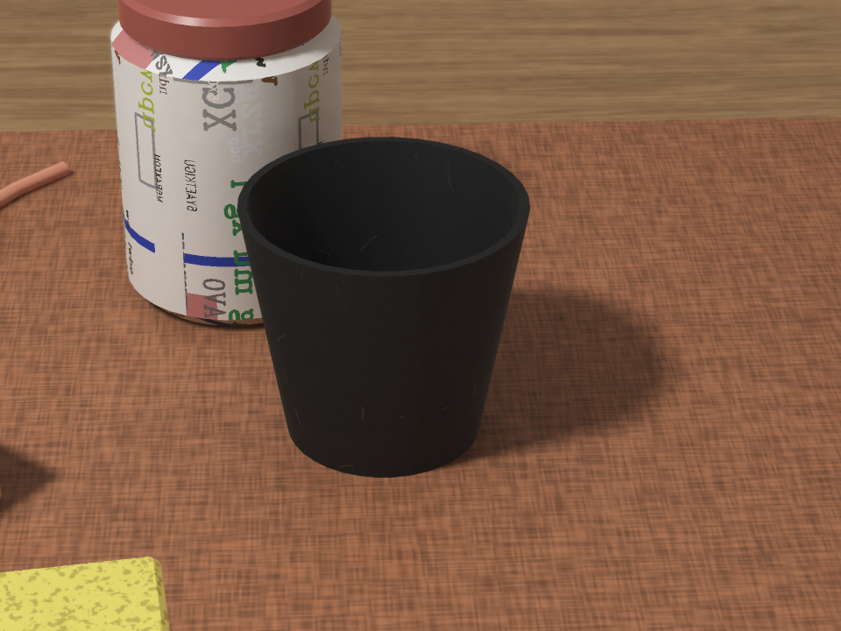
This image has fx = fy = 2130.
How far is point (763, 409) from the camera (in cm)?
71.7
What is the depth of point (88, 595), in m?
0.57
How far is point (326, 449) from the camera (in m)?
0.68
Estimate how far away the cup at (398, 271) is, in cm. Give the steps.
Physical size ≈ 11.1 cm
Edges: (367, 138), (443, 465)
Apparent size = √((443 − 367)² + (465 − 138)²) = 336 px
Depth = focal length × physical size ÷ apparent size = 2130 × 11.1 ÷ 336 = 70.4 cm
